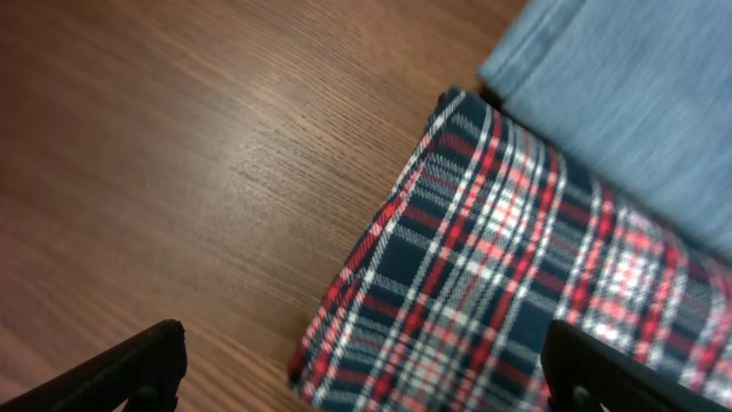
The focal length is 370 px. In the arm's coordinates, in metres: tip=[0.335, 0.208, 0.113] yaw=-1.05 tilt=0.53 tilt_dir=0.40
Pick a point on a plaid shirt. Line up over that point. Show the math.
Plaid shirt: at (504, 246)
Where the gripper would land: (352, 287)
Offset right in the picture ≈ 0.076 m
Offset up in the picture ≈ 0.020 m
Picture right, in the arm's axes = (cos(yaw), sin(yaw)) = (cos(-1.05), sin(-1.05)) = (0.498, -0.867)
Picture up, in the arm's axes = (-sin(yaw), cos(yaw)) = (0.867, 0.498)
Move = offset right × picture right + offset up × picture up = 0.076 × (0.498, -0.867) + 0.020 × (0.867, 0.498) = (0.055, -0.056) m
Goal = tip + move = (0.335, 0.208) + (0.055, -0.056) = (0.390, 0.152) m
Length of the move = √(0.055² + (-0.056)²) = 0.078 m
Lined up already (within 0.02 m)? 0.078 ≥ 0.02, so no
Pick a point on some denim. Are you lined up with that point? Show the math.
Denim: at (606, 72)
Where the gripper would land: (352, 287)
Offset right in the picture ≈ 0.134 m
Offset up in the picture ≈ 0.113 m
Picture right, in the arm's axes = (cos(yaw), sin(yaw)) = (cos(-1.05), sin(-1.05)) = (0.498, -0.867)
Picture up, in the arm's axes = (-sin(yaw), cos(yaw)) = (0.867, 0.498)
Move = offset right × picture right + offset up × picture up = 0.134 × (0.498, -0.867) + 0.113 × (0.867, 0.498) = (0.165, -0.060) m
Goal = tip + move = (0.335, 0.208) + (0.165, -0.060) = (0.500, 0.148) m
Length of the move = √(0.165² + (-0.060)²) = 0.176 m
Lined up (within 0.02 m)? 0.176 ≥ 0.02, so no
